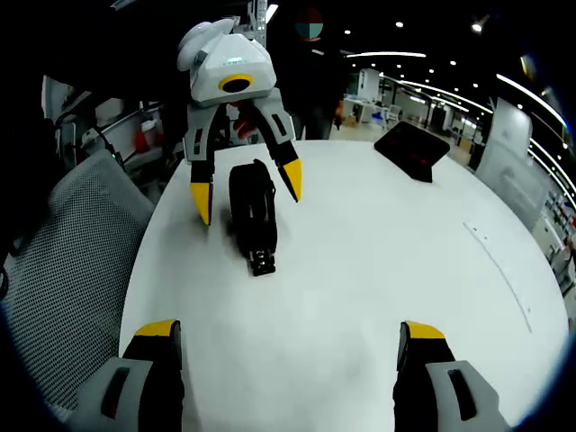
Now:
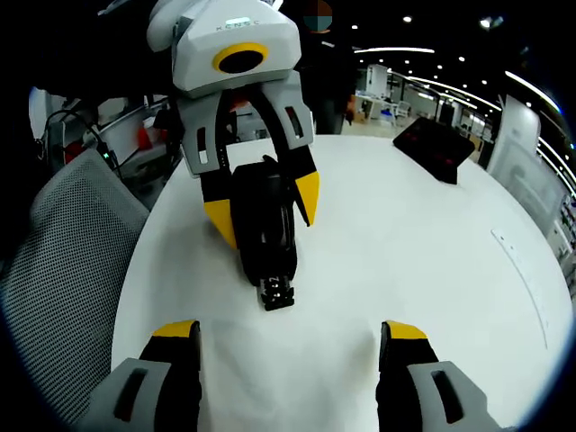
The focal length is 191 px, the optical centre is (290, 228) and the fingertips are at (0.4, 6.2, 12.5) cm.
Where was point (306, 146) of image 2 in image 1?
[289, 141]
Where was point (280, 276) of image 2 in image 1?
[265, 249]
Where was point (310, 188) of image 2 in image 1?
[294, 171]
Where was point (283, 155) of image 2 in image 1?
[273, 148]
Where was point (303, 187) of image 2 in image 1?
[289, 170]
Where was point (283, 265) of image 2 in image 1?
[266, 239]
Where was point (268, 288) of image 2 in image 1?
[255, 258]
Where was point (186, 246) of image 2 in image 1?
[188, 236]
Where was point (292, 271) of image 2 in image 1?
[275, 248]
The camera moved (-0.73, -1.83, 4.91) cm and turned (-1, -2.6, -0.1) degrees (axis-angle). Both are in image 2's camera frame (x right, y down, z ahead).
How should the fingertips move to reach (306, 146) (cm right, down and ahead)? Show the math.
In image 1: (289, 141)
Lens distortion: too large to triangulate
Estimated depth ≈ 13.9 cm
Right of the camera ≈ 1.2 cm
Down from the camera ≈ -6.4 cm
Offset = (right, down, depth) - fingertips = (1.2, -6.4, 13.9) - (0.4, 6.2, 12.5) = (0.8, -12.6, 1.4) cm
Between the fingers? no
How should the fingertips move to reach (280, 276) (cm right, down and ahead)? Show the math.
In image 1: (265, 249)
Lens distortion: small
With the camera's turn undone = (265, 249) rotated by (1, 2.6, 0.1) degrees = (274, 246)
Parallax in y = 246 - 276 = -30 px
Pixels from centre = 246 - 228 = 18 px
Depth = (focal length * move down - pixels from centre * move ahead) / parallax = (191 * (-1.83) - 18 * 4.91) / (-30) = (-349.53 - 88.38) / (-30) = -437.91 / (-30) = 14.6 cm
Right of the camera = (x - centre x) * depth / focal length = (280 - 290) * 14.6 / 191 = -0.8 cm
Down from the camera = (y - centre y) * depth / focal length = (276 - 228) * 14.6 / 191 = 3.7 cm
Offset = (right, down, depth) - fingertips = (-0.8, 3.7, 14.6) - (0.4, 6.2, 12.5) = (-1.2, -2.5, 2.1) cm
Between the fingers? no
